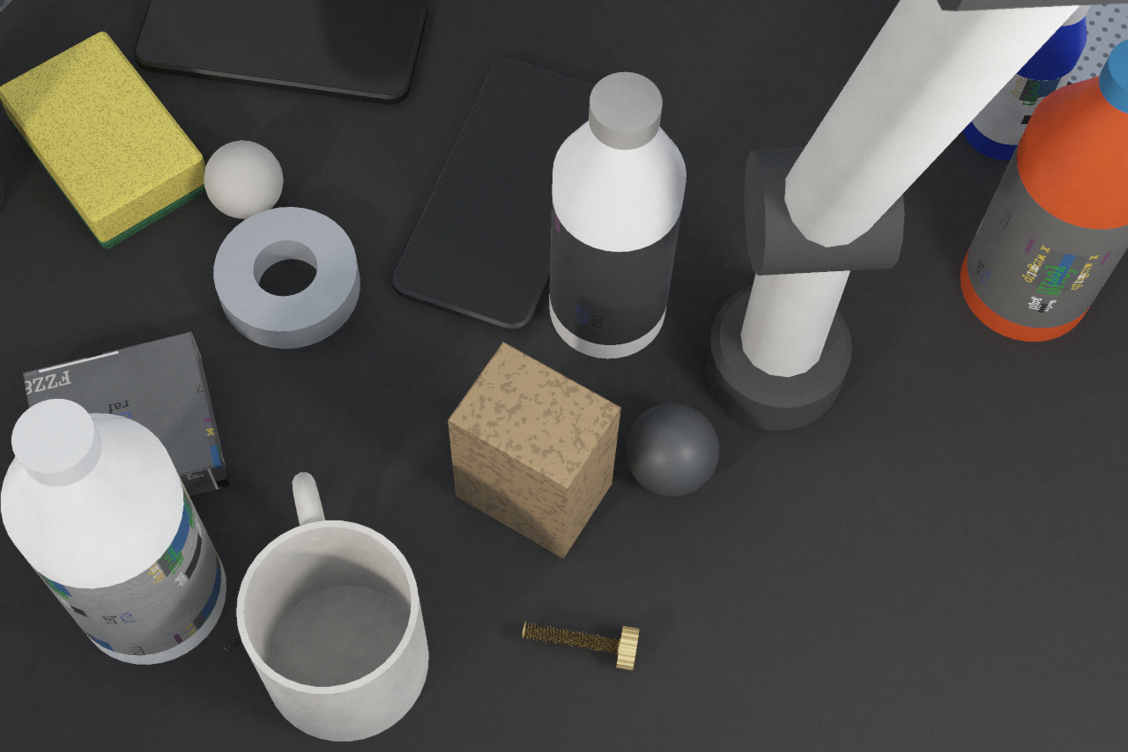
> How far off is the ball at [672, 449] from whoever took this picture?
30.5 in
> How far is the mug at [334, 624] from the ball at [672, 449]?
6.9 in
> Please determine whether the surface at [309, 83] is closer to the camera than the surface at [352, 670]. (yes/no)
No
